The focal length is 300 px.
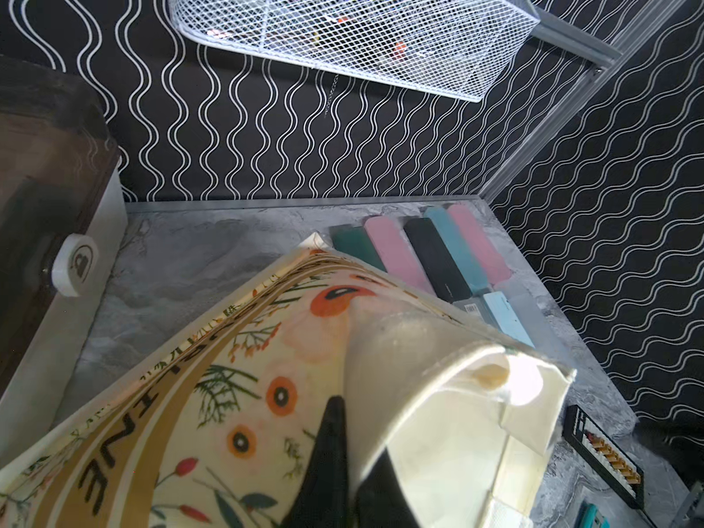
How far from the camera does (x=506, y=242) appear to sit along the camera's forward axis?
0.81 m

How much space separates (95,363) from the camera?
352mm

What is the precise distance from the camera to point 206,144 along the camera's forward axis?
459 mm

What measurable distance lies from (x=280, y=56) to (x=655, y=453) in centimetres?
91.8

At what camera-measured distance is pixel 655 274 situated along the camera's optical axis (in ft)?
1.98

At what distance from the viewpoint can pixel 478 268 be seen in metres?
0.68

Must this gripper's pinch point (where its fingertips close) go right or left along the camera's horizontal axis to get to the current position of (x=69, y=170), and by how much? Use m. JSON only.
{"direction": "left", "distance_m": 0.259}

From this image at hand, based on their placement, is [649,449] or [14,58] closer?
[14,58]

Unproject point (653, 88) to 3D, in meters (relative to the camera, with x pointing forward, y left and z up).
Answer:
(0.571, -0.607, 0.330)

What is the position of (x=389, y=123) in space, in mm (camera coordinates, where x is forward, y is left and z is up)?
(564, -73, 258)

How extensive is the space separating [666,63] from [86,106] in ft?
3.10

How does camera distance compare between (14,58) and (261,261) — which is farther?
(261,261)

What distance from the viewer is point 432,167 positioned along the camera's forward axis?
725 mm

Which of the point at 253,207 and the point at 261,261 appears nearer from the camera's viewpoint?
the point at 261,261

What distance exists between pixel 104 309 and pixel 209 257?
141 millimetres

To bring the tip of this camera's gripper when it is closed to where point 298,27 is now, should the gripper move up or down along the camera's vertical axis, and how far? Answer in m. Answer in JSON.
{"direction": "up", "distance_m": 0.247}

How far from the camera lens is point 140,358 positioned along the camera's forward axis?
0.37 metres

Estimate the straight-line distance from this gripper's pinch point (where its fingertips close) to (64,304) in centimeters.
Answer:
33.3

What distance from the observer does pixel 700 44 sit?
51.1 cm

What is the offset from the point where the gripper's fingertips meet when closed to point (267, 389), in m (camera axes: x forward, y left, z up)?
(0.060, 0.045, -0.015)

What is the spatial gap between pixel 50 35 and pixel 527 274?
939 millimetres

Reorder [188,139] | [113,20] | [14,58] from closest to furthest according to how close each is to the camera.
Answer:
1. [14,58]
2. [113,20]
3. [188,139]

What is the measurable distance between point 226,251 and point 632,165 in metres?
0.83

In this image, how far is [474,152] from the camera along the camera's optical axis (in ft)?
2.41

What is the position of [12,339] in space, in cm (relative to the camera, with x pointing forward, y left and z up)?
(22.6, 25.5, -5.3)

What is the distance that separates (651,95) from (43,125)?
956 mm

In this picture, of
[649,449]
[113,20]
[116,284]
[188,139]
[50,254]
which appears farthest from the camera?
[649,449]
